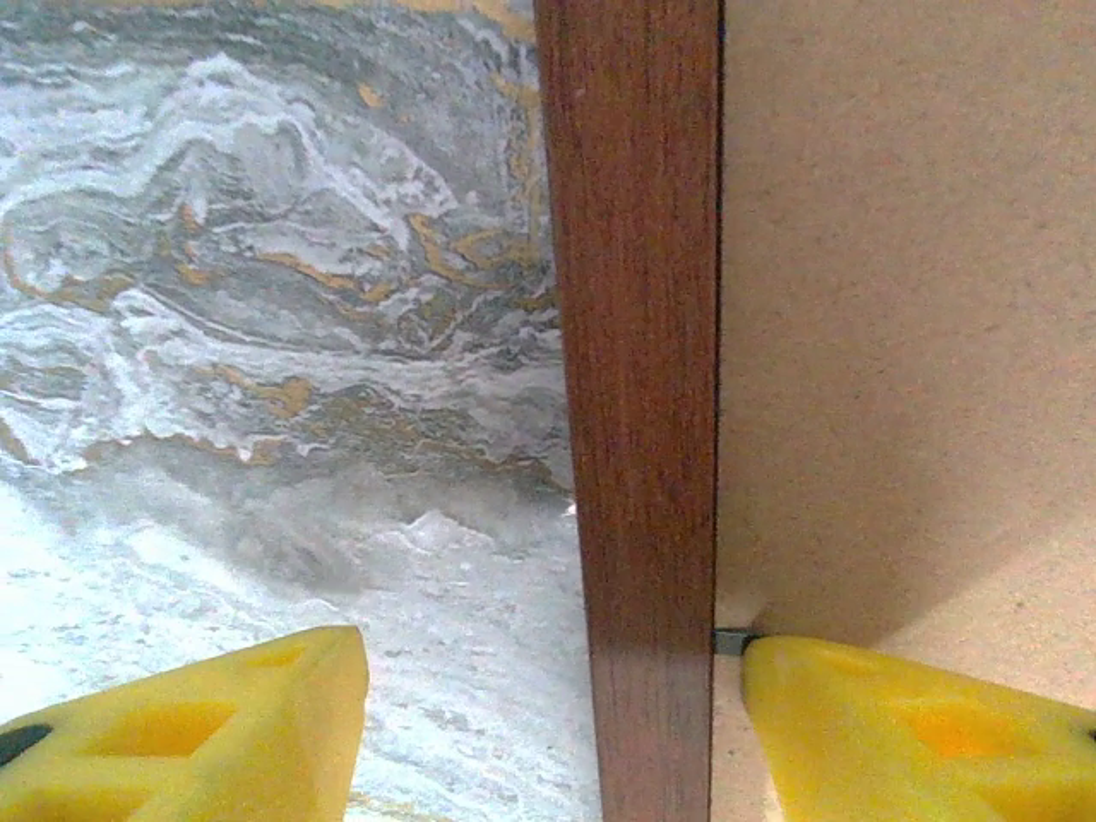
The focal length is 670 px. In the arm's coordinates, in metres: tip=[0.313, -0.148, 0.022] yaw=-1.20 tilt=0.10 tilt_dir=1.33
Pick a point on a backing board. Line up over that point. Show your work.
Backing board: pixel (908, 309)
Going straight down, the gripper lands at: (570, 622)
Offset right in the image: about 0.037 m
Offset up in the image: about 0.051 m
Image right, in the arm's axes = (cos(yaw), sin(yaw)) = (cos(-1.20), sin(-1.20)) = (0.362, -0.932)
Image up, in the arm's axes = (-sin(yaw), cos(yaw)) = (0.932, 0.362)
Move = offset right * image right + offset up * image up = 0.037 * (0.362, -0.932) + 0.051 * (0.932, 0.362) = (0.061, -0.016) m
New position = tip + move = (0.313, -0.148) + (0.061, -0.016) = (0.374, -0.164) m
Length of the move = sqrt(0.061^2 + (-0.016)^2) = 0.063 m
Lined up before the move (within 0.02 m)? 0.063 >= 0.02, so no
